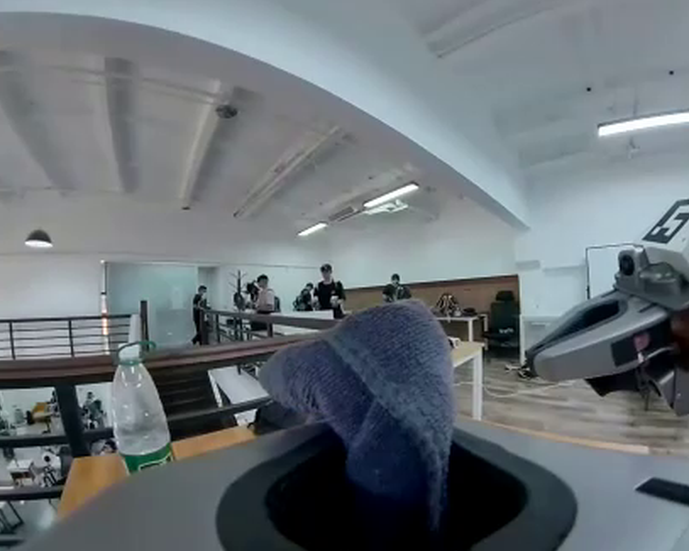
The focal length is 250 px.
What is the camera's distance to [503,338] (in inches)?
136.97

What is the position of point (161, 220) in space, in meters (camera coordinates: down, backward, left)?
(-1.151, -4.791, 3.765)

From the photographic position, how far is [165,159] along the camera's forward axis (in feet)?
12.058

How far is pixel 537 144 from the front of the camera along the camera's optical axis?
9.643 feet

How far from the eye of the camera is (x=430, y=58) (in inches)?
75.96

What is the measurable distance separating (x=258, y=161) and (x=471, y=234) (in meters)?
3.887

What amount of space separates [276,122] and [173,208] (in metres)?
3.183

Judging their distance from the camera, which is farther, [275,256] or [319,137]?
[275,256]

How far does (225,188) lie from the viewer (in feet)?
15.807

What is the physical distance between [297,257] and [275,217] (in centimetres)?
114.1

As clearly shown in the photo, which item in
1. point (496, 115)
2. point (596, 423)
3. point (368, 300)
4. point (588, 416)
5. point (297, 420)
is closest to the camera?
point (297, 420)

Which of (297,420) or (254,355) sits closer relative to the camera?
(297,420)

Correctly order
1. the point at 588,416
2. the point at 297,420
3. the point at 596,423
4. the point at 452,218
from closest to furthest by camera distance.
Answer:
the point at 297,420 < the point at 596,423 < the point at 588,416 < the point at 452,218

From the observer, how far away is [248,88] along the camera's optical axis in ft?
3.497

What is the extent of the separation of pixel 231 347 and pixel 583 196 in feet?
14.963

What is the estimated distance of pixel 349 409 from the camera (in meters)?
0.083

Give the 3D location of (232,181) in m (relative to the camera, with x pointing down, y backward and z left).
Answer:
(-1.769, -4.625, 2.124)

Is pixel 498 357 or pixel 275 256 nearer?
pixel 498 357

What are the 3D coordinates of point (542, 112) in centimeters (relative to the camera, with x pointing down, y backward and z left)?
(-217.8, -239.6, -243.9)

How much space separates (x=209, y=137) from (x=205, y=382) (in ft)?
13.229

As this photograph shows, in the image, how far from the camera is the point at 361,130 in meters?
1.440

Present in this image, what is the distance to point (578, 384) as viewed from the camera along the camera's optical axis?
2.078 meters

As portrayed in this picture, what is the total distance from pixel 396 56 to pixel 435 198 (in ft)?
10.902
